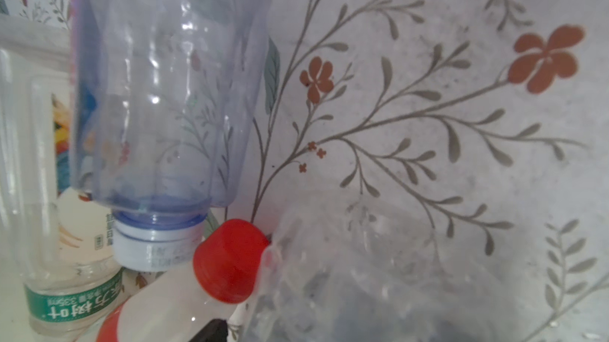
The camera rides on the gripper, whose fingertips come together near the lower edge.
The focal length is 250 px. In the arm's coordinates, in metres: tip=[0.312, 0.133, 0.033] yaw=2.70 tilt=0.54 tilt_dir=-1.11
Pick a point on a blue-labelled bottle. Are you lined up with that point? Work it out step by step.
Blue-labelled bottle: pixel (169, 36)
Going straight down, the gripper lands at: (347, 306)
Error right in the picture ≈ -0.040 m
Error up in the picture ≈ 0.096 m
Picture right, in the arm's axes = (cos(yaw), sin(yaw)) = (cos(2.70), sin(2.70)) = (-0.904, 0.427)
Picture up, in the arm's axes = (-sin(yaw), cos(yaw)) = (-0.427, -0.904)
Move = error right × picture right + error up × picture up = -0.040 × (-0.904, 0.427) + 0.096 × (-0.427, -0.904) = (-0.005, -0.104) m
Target = tip + move = (0.312, 0.133) + (-0.005, -0.104) = (0.307, 0.029) m
Distance to move = √((-0.005)² + (-0.104)²) = 0.104 m
Lined up (within 0.02 m)? 0.104 ≥ 0.02, so no
